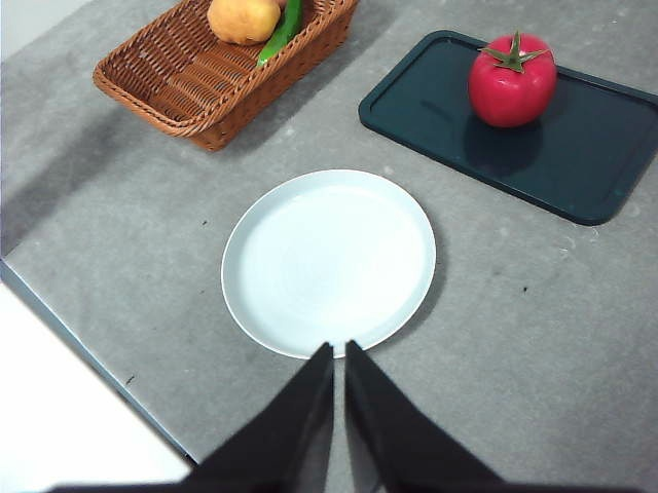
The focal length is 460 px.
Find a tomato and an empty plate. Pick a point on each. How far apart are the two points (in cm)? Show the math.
Tomato: at (512, 80), depth ~ 39.7 cm
Empty plate: at (328, 262), depth ~ 40.7 cm
Gap across the image ~ 22.1 cm
Depth gap = 40.7 - 39.7 = 1.0 cm
Straight-line distance = sqrt(gap across the image**2 + depth gap**2) = sqrt(22.1**2 + 1.0**2) = 22.1 cm
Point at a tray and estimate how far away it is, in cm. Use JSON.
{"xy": [607, 154], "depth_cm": 41.1}
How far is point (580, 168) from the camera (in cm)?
40.8
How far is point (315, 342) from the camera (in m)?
0.368
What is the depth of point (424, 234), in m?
0.397
